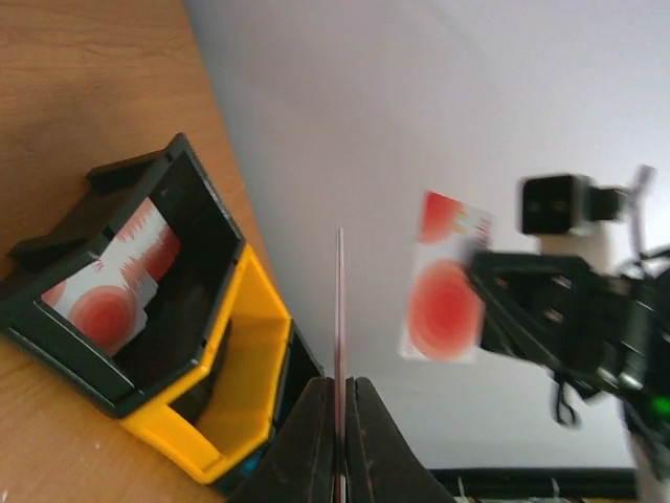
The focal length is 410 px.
How much does the wrist need to advance for the fingertips to be even with the card seen at x=443, y=319? Report lengths in inches. Format: JSON
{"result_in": 4.2}

Does the card seen at x=443, y=319 sit on the left-hand side of the gripper in this picture? Format: JSON
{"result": false}

